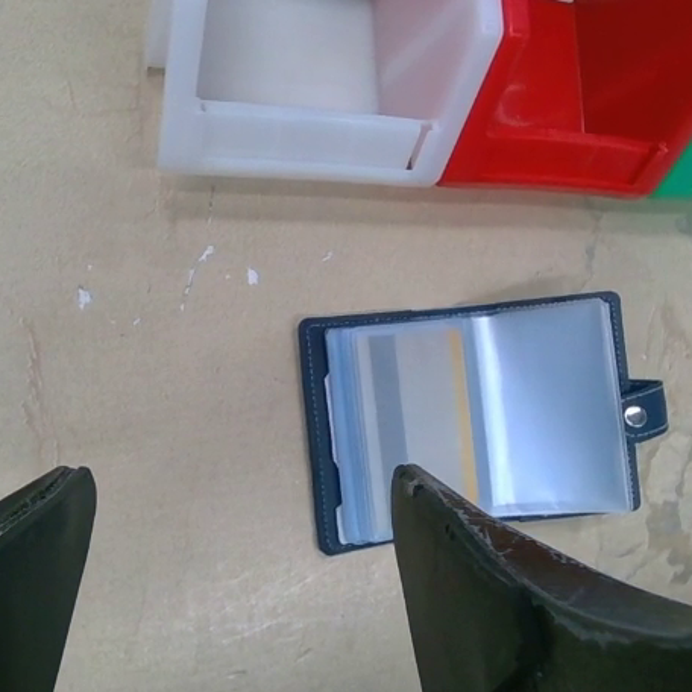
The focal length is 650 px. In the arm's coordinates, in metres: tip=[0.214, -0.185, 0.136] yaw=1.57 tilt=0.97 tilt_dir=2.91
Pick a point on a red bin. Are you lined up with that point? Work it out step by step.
Red bin: pixel (615, 69)
Where the gripper would land if lowered vertically: (157, 460)
Error right in the image ≈ 0.218 m
Error up in the image ≈ 0.193 m
Image right, in the arm's axes = (cos(yaw), sin(yaw)) = (cos(1.57), sin(1.57)) = (0.001, 1.000)
Image up, in the arm's axes = (-sin(yaw), cos(yaw)) = (-1.000, 0.001)
Move = error right × image right + error up × image up = 0.218 × (0.001, 1.000) + 0.193 × (-1.000, 0.001) = (-0.193, 0.218) m
New position = tip + move = (0.214, -0.185) + (-0.193, 0.218) = (0.021, 0.033) m
Length of the move = √((-0.193)² + 0.218²) = 0.291 m
Lined up (within 0.02 m)? 0.291 ≥ 0.02, so no
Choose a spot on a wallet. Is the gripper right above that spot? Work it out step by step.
Wallet: pixel (484, 393)
Where the gripper would land if lowered vertically: (157, 460)
Error right in the image ≈ 0.149 m
Error up in the image ≈ 0.030 m
Image right, in the arm's axes = (cos(yaw), sin(yaw)) = (cos(1.57), sin(1.57)) = (0.001, 1.000)
Image up, in the arm's axes = (-sin(yaw), cos(yaw)) = (-1.000, 0.001)
Move = error right × image right + error up × image up = 0.149 × (0.001, 1.000) + 0.030 × (-1.000, 0.001) = (-0.030, 0.149) m
New position = tip + move = (0.214, -0.185) + (-0.030, 0.149) = (0.184, -0.036) m
Length of the move = √((-0.030)² + 0.149²) = 0.152 m
Lined up (within 0.02 m)? 0.152 ≥ 0.02, so no
